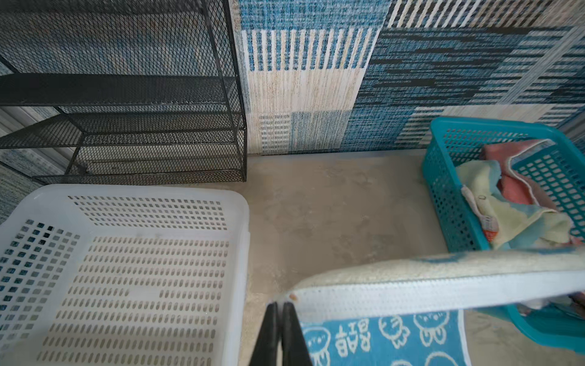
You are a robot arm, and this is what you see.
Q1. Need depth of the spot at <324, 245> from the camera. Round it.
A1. Approximately 15 in.

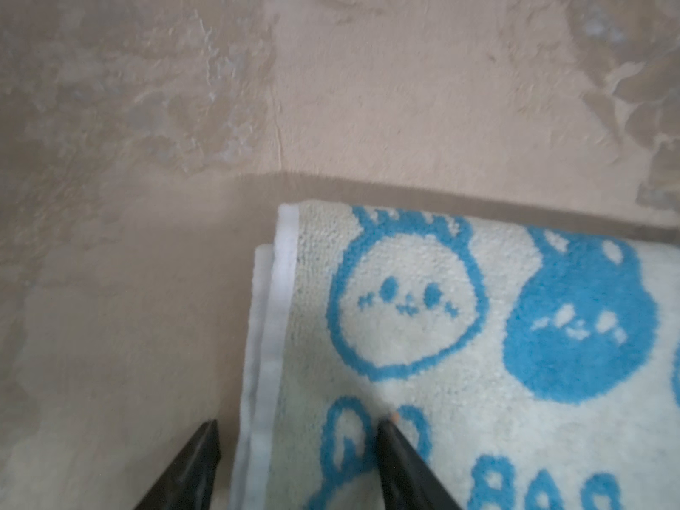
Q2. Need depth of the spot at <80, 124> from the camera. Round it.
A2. Approximately 4 in.

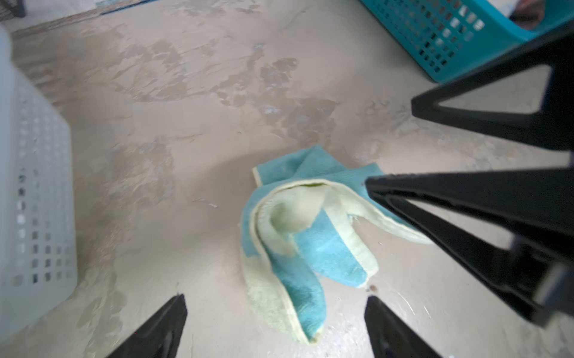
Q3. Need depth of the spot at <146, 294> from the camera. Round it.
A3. Approximately 8 in.

